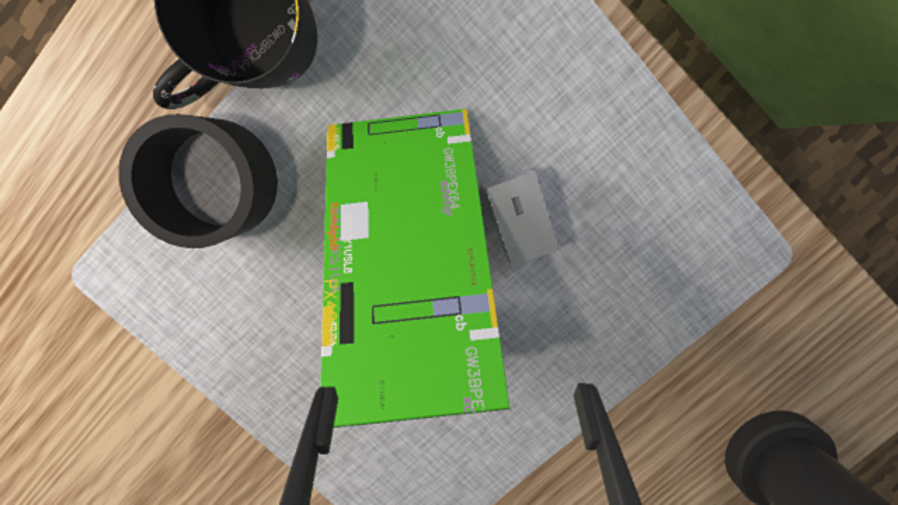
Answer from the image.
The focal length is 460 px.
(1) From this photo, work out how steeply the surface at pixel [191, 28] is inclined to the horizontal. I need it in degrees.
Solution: 85
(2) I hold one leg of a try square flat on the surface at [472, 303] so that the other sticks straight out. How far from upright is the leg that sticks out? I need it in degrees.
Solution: 38
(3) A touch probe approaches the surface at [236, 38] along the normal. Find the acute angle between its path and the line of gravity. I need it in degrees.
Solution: 0
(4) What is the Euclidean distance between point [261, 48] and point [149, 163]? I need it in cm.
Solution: 11.8
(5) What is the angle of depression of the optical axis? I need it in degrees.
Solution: 77
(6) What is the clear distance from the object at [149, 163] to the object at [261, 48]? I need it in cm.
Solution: 0.4
